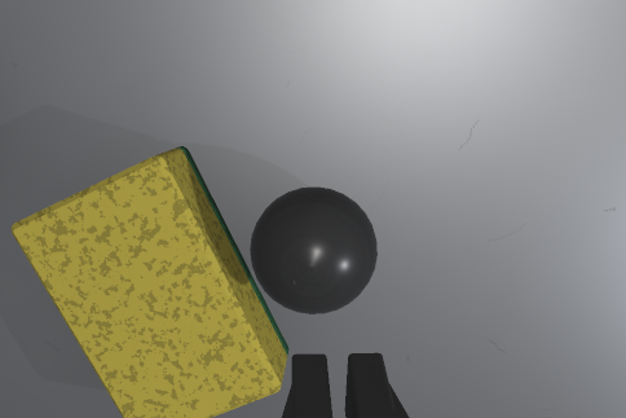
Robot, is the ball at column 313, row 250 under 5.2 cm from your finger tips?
No.
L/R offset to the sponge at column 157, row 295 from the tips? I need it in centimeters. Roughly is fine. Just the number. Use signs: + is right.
-6
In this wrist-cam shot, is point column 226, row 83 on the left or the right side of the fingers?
left
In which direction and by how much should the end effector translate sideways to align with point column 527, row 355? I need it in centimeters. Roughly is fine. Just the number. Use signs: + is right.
9
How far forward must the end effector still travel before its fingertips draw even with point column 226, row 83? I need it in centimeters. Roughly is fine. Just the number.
13
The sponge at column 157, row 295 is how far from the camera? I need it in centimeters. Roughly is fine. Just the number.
20
